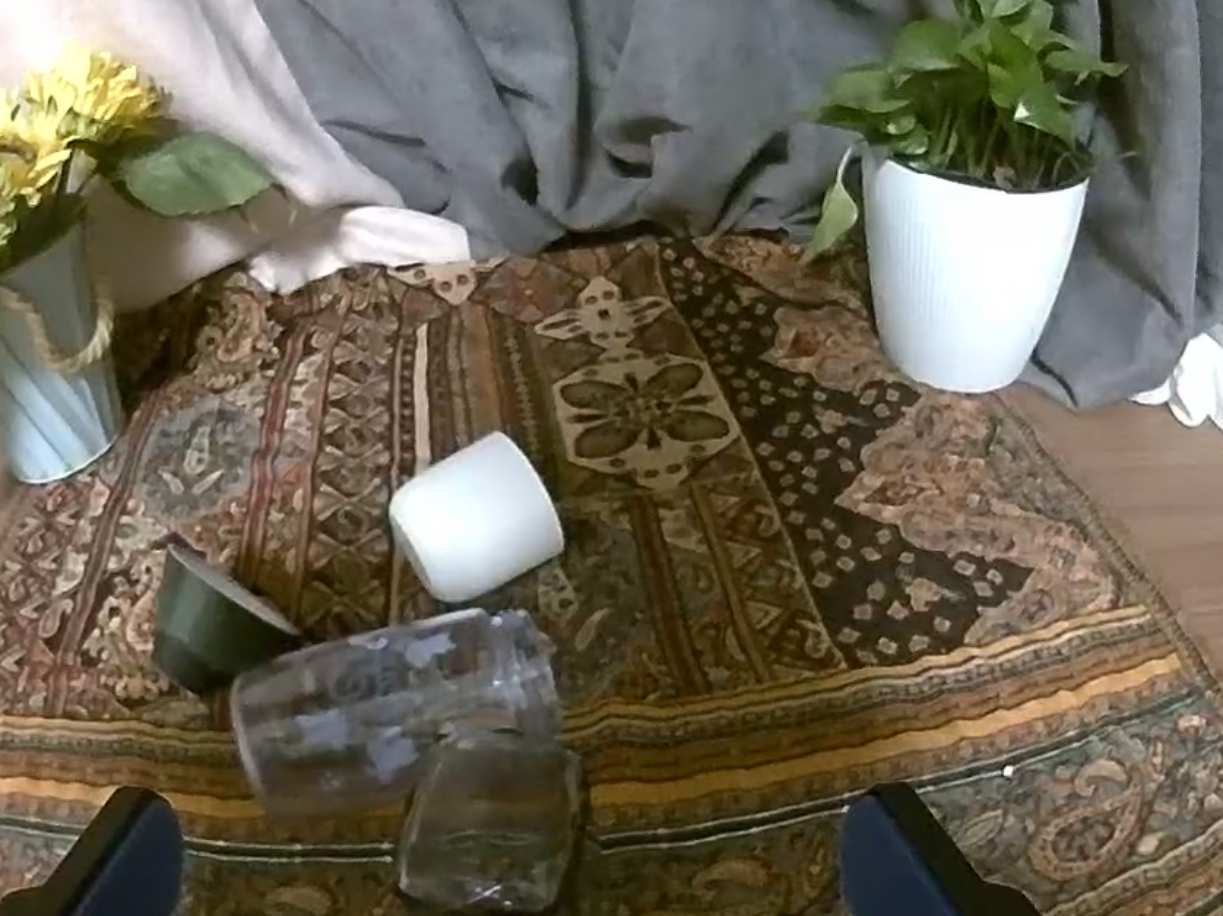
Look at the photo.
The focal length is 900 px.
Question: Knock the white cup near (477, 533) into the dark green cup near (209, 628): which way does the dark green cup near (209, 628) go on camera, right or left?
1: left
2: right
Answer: 1

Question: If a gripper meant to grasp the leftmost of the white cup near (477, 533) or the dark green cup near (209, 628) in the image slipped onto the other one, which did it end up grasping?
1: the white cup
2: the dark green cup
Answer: 1

